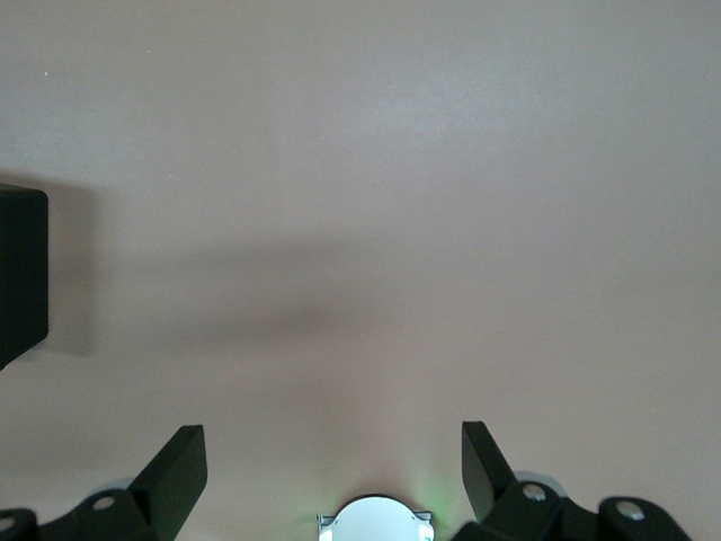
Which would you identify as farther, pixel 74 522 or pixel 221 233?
pixel 221 233

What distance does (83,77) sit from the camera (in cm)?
57.2

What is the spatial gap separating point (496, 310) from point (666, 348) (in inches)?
10.45

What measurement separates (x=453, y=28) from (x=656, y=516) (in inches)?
23.17

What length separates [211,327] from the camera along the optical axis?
649 mm

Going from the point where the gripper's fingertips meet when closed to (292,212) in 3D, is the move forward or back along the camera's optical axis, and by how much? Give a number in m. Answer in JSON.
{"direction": "forward", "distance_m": 0.445}

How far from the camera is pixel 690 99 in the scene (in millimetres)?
566

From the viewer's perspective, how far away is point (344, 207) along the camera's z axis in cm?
60.6

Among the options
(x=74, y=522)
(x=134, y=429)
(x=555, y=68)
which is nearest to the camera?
(x=74, y=522)

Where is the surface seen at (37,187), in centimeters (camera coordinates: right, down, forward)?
(-45.7, -11.9, 60.6)

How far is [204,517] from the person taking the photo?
72.6 cm

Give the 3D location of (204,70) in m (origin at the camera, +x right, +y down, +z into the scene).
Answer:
(-0.208, -0.265, 0.568)

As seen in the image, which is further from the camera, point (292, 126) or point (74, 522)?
point (292, 126)

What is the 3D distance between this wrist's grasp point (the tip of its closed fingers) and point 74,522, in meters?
0.085

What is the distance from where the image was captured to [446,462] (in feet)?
2.279

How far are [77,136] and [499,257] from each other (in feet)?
1.992

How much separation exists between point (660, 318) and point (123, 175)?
79.6cm

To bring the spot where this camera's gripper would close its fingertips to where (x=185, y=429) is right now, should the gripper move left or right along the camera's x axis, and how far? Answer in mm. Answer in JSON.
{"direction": "left", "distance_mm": 61}

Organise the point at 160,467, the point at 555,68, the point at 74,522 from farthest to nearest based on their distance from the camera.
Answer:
the point at 555,68 → the point at 160,467 → the point at 74,522

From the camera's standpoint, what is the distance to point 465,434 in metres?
0.159

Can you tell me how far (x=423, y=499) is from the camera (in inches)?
27.99

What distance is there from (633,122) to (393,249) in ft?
1.183

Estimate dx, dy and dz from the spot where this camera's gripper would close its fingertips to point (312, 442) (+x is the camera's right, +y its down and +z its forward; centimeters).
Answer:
(-6.9, 21.0, 52.6)

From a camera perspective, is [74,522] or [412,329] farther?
[412,329]

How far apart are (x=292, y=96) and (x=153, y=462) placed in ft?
1.755

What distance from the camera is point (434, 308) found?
2.088 feet

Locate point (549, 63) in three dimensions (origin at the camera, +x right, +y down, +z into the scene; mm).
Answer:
(241, -270, 560)
